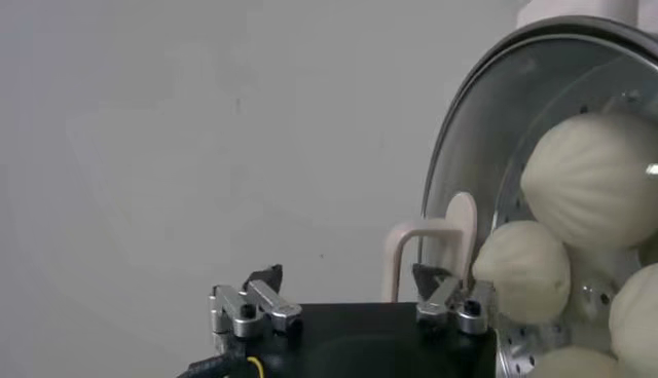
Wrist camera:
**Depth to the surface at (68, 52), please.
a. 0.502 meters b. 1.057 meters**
a.

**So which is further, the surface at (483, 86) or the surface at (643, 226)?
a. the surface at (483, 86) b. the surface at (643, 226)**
a.

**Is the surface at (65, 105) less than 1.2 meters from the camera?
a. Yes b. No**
a.

